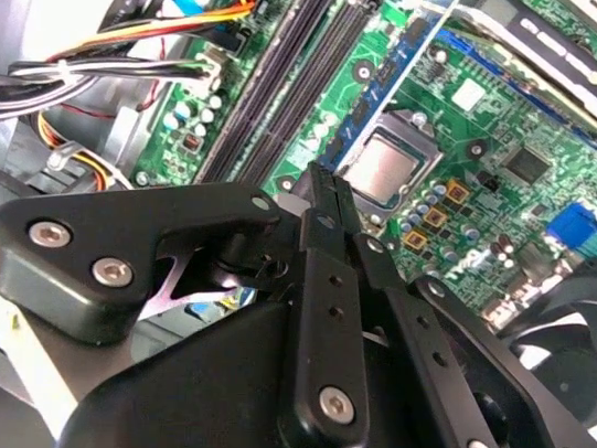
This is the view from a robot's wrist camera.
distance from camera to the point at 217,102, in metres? 0.220 m.
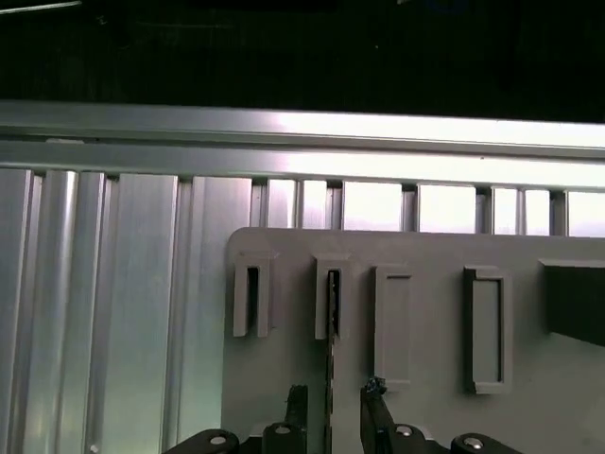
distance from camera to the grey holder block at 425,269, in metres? 0.189 m.
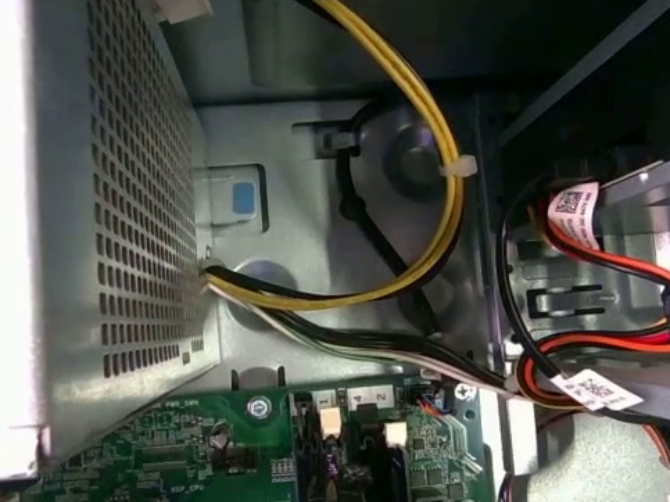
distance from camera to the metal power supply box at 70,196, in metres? 0.065 m.
